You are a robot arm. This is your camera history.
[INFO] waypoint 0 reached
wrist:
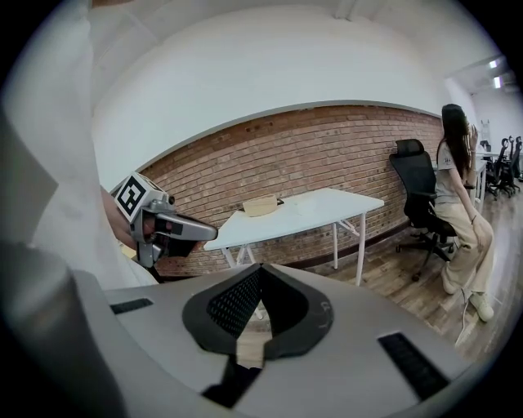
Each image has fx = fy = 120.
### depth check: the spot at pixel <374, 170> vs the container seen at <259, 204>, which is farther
the spot at pixel <374, 170>

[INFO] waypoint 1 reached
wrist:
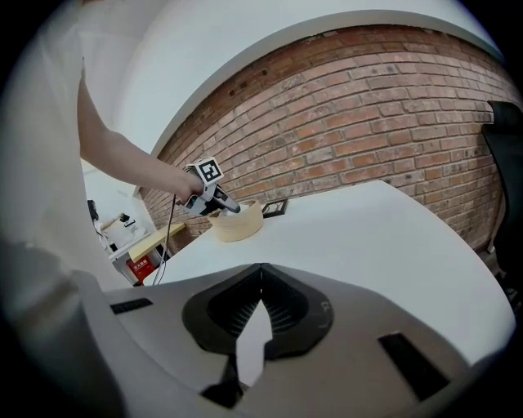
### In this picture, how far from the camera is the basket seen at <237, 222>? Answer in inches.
roughly 14.0in

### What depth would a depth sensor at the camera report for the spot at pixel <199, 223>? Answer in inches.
roughly 40.0in

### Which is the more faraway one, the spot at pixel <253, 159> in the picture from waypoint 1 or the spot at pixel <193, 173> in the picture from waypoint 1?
the spot at pixel <253, 159> in the picture from waypoint 1

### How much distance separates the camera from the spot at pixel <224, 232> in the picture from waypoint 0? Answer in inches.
roughly 22.8in

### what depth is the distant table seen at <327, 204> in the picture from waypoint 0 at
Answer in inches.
roughly 22.5in

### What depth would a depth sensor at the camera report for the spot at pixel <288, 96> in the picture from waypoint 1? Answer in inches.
roughly 16.2in

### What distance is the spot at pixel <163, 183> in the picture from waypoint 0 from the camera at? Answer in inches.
roughly 40.3in

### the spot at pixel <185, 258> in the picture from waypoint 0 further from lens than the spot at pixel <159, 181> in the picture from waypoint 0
yes

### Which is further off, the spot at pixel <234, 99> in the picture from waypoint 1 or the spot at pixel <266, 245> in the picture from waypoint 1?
the spot at pixel <234, 99> in the picture from waypoint 1

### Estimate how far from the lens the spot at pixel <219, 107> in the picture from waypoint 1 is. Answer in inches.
roughly 21.4in

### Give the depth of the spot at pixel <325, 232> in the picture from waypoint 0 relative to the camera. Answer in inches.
roughly 41.3in

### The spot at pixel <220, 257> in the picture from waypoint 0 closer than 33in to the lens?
no

